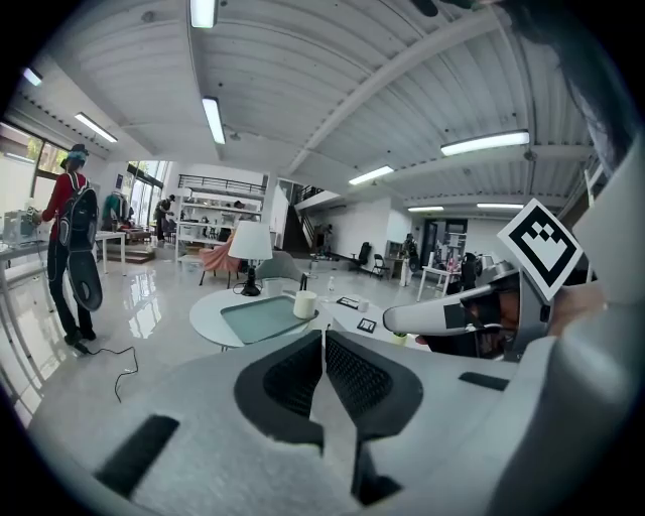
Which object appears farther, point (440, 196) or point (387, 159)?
point (440, 196)

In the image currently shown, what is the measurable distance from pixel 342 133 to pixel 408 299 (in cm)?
357.1

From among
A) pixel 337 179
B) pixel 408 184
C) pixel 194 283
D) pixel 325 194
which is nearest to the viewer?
pixel 194 283

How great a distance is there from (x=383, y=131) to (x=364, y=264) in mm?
4084

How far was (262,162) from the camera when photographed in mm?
3586

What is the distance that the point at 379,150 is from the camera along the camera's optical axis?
256.1 cm

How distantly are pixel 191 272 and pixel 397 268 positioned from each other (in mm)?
5653

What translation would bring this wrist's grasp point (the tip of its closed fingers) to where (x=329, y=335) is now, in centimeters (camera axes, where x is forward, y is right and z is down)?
(-1.2, -0.4, 0.1)

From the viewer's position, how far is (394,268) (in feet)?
15.989

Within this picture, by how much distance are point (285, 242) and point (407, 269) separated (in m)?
4.423

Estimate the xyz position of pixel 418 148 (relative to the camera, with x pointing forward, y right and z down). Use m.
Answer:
(2.170, 1.734, -1.976)

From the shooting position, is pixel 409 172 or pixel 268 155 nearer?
pixel 409 172

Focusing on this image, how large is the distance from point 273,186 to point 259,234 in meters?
3.745

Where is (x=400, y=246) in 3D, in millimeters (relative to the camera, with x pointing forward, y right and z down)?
(5035, 2709, -359)

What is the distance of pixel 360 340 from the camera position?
0.089 meters

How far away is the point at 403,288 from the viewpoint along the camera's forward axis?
3.849 metres

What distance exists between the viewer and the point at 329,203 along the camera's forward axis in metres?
5.803

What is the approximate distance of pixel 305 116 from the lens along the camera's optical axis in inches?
74.77

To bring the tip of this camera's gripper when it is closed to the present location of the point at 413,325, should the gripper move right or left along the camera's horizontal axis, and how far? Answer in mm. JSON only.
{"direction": "right", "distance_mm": 60}

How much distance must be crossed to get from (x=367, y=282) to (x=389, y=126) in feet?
11.597

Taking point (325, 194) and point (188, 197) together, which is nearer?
point (188, 197)

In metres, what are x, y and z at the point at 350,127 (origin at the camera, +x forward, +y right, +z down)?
(2.054, 0.437, -2.137)

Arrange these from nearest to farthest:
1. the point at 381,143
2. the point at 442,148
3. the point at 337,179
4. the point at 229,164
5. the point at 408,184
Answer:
the point at 442,148 → the point at 381,143 → the point at 229,164 → the point at 408,184 → the point at 337,179

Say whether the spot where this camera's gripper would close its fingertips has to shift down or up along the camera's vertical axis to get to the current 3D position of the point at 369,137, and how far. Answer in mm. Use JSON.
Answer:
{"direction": "up", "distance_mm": 2162}

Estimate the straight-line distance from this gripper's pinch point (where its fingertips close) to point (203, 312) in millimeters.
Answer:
598

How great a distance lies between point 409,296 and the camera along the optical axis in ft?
10.588

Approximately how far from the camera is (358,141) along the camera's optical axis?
240.5 centimetres
